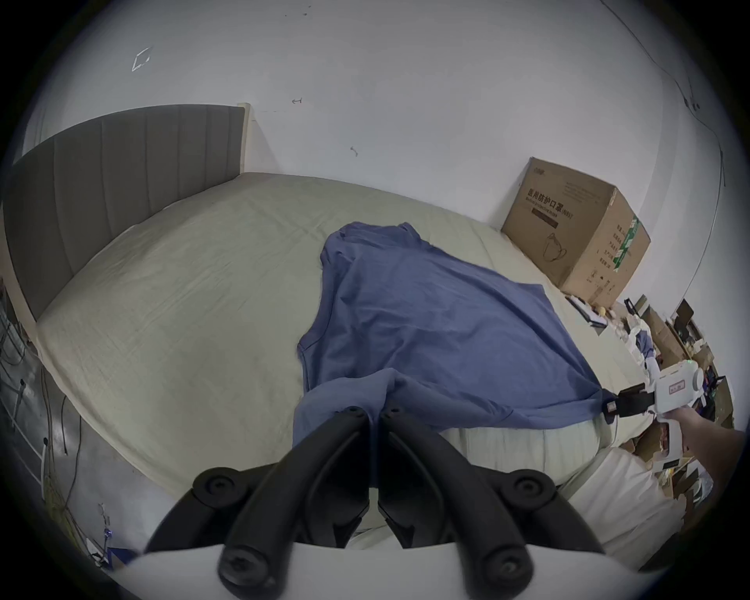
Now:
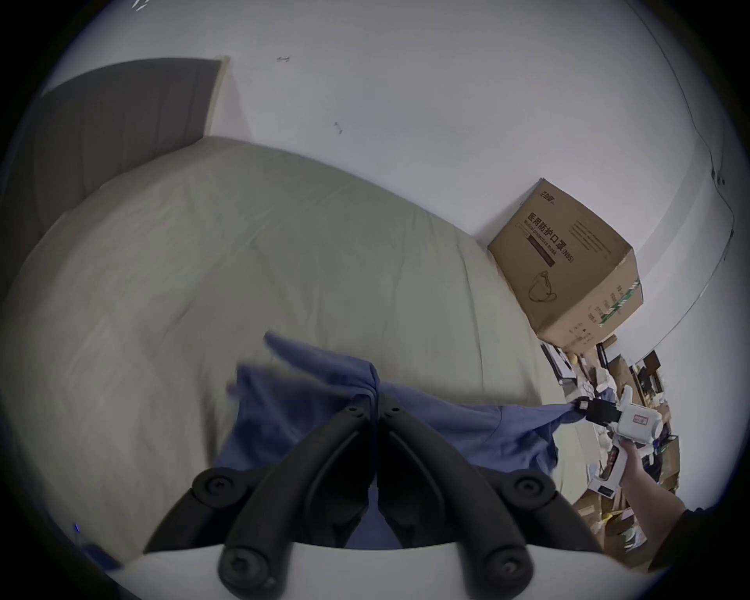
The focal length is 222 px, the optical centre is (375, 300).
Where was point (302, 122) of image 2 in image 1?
[322, 152]
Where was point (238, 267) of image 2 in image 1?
[312, 240]
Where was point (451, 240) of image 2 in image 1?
[466, 225]
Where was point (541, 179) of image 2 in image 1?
[531, 158]
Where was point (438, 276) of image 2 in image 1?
[459, 245]
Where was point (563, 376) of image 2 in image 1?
[592, 320]
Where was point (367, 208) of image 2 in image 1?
[392, 207]
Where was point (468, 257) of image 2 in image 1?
[483, 235]
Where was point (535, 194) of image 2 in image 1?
[529, 173]
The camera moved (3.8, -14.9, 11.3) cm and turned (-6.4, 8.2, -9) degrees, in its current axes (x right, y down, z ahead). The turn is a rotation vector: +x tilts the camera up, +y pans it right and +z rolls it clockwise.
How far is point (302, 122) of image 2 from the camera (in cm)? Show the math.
Match in image 1: (322, 152)
Lens distortion: too large to triangulate
Estimated depth ≈ 66.2 cm
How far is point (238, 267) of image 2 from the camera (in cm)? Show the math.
Match in image 1: (312, 240)
Lens distortion: too large to triangulate
Estimated depth ≈ 29.2 cm
